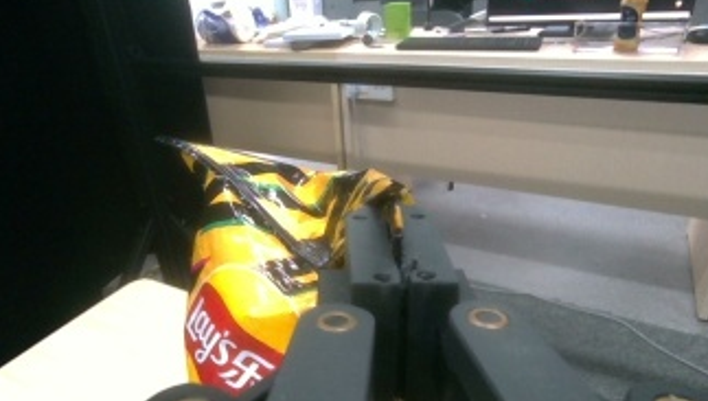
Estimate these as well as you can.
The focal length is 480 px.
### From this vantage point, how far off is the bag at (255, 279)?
0.134 m

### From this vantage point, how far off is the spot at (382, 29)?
1.698 m

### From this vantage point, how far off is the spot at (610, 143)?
1.330 m

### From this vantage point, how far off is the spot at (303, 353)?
0.063 m

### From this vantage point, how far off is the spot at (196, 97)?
1.282 m

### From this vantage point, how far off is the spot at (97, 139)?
1.341 m

